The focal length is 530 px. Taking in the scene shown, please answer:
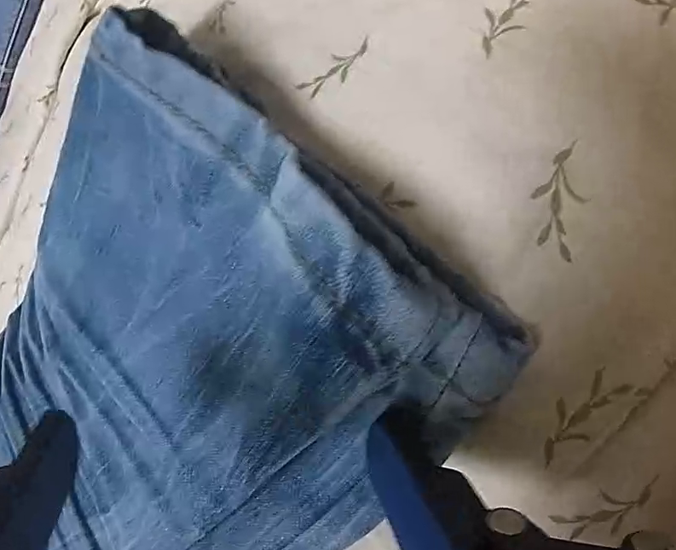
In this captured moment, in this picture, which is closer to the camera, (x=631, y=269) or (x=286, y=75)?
(x=631, y=269)

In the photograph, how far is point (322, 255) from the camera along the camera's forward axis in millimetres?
132

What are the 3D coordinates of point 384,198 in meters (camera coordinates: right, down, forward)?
(0.012, -0.020, 0.137)

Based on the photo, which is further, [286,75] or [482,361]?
[286,75]

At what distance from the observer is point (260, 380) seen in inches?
5.63

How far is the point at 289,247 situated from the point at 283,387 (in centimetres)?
3.8

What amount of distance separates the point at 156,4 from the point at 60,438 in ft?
0.71

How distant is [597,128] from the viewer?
0.11 meters

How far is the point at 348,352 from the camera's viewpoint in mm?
129

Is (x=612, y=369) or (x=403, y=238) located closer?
(x=612, y=369)

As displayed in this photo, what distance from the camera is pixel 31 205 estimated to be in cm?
29.3

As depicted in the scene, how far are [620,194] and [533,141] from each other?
0.03 meters

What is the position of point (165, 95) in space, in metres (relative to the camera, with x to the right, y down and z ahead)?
(-0.056, -0.061, 0.161)

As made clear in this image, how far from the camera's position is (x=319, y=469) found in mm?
135

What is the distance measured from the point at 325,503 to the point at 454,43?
0.13 metres

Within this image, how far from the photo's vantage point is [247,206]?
0.15m

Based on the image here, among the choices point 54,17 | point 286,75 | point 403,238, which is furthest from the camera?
point 54,17

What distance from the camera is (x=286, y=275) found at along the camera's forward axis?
0.14 metres

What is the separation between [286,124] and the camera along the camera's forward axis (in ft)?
0.52

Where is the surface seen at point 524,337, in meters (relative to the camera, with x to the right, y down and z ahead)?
(0.045, 0.014, 0.118)

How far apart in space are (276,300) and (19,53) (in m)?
0.37

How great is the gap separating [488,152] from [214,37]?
0.409ft

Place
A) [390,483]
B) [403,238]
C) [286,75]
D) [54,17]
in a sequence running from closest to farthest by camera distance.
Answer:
[390,483], [403,238], [286,75], [54,17]
